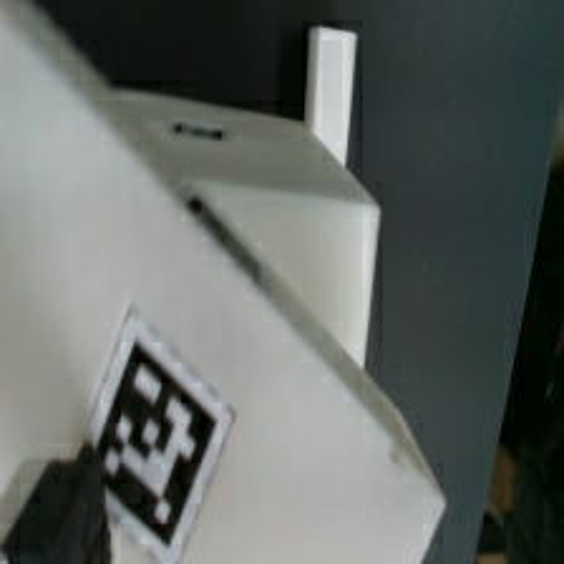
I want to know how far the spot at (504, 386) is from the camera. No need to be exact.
About 31 centimetres from the camera.
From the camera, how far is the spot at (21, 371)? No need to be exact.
Looks like 8 centimetres.
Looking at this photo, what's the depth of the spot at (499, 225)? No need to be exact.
Maybe 29 centimetres.
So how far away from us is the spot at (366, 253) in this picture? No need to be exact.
The camera is 13 centimetres from the spot at (366, 253).
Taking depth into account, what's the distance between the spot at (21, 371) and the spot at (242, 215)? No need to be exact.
Approximately 6 centimetres.
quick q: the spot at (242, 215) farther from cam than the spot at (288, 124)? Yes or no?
no
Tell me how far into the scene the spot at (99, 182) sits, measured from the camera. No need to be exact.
Somewhere near 8 centimetres.
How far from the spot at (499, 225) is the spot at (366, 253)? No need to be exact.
About 21 centimetres.
